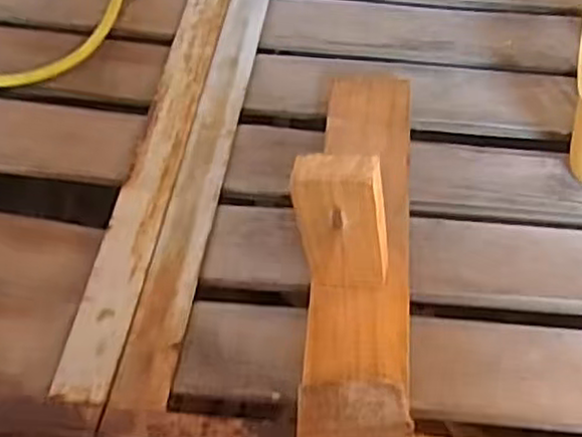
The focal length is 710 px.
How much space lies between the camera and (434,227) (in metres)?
0.468

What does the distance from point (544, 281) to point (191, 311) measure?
0.725ft

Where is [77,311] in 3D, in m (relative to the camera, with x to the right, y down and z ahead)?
(-0.128, 0.057, 0.455)

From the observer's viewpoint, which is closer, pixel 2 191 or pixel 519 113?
pixel 519 113

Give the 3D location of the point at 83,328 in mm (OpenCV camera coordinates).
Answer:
(-123, 66, 448)

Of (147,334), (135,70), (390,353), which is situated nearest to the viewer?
(390,353)

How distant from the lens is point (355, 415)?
369mm

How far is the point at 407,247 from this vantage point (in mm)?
442

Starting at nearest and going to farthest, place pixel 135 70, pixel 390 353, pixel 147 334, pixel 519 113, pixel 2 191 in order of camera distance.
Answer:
1. pixel 390 353
2. pixel 147 334
3. pixel 519 113
4. pixel 135 70
5. pixel 2 191

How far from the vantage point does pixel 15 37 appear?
583mm

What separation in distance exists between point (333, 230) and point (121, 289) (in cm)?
15.9

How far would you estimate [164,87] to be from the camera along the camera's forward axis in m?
0.554

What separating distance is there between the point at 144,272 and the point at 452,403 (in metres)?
0.209

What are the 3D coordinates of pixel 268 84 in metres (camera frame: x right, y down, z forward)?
(-0.016, -0.103, 0.552)

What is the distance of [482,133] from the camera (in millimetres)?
514

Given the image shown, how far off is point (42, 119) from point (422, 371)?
0.329 m

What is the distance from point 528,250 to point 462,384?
0.101 meters

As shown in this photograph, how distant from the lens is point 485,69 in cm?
54.9

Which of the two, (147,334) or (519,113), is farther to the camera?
(519,113)

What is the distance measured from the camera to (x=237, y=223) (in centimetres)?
48.3

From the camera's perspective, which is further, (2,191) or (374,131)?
(2,191)

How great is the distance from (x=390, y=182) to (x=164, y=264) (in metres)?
0.155

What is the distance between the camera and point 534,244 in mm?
446
